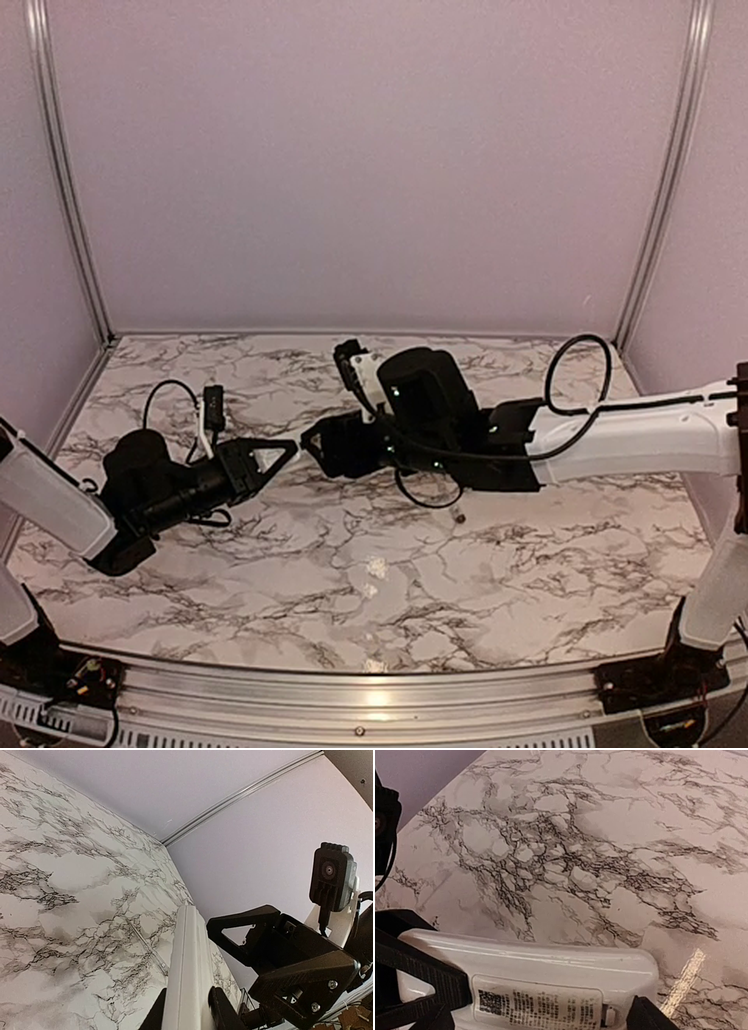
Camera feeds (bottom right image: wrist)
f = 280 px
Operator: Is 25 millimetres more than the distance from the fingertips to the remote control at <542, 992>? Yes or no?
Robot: yes
